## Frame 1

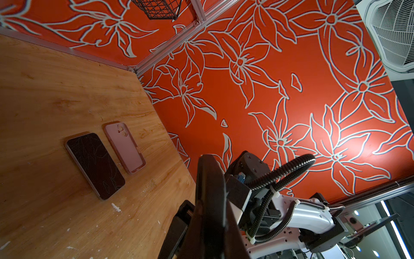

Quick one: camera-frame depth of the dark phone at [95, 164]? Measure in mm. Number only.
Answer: 334
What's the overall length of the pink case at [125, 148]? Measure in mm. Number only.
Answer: 152
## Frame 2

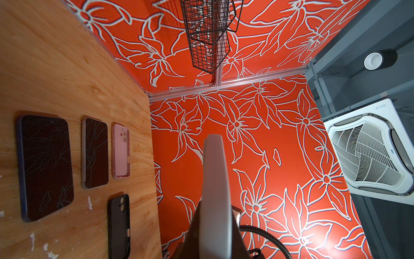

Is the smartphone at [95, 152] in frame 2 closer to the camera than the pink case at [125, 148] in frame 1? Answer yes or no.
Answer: yes
